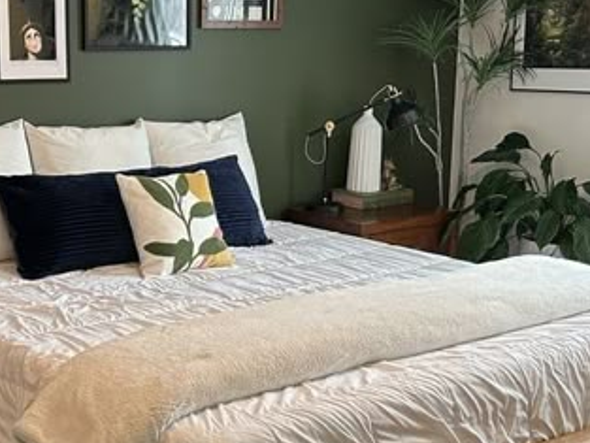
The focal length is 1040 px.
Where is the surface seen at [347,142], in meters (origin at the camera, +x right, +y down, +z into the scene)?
(0.25, -0.39, 5.16)

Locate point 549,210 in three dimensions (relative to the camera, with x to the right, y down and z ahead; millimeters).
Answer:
(1126, -50, 4873)

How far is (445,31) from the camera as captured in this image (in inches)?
201

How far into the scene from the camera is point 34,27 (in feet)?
13.0

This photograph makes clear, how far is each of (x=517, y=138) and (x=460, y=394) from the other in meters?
2.79

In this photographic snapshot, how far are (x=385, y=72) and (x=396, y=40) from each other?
167mm

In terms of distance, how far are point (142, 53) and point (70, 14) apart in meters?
0.39

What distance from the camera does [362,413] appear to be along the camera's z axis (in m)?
2.38

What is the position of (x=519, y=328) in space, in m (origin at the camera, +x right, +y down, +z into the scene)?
(0.61, 0.30, 2.98)

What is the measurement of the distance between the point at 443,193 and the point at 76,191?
2.52 meters

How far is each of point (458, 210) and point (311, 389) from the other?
2.91 m

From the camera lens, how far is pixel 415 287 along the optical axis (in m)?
3.17

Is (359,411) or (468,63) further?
(468,63)

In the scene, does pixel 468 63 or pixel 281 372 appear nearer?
pixel 281 372

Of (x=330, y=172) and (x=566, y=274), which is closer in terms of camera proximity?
(x=566, y=274)

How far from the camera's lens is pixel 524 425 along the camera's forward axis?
2.72m

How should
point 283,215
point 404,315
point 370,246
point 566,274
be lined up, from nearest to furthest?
point 404,315
point 566,274
point 370,246
point 283,215

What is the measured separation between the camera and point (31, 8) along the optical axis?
13.0ft

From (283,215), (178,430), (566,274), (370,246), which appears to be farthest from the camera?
(283,215)

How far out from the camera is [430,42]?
5.11 metres

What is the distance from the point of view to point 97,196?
3623 millimetres

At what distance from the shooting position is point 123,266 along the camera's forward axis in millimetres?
3568

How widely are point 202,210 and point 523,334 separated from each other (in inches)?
48.6
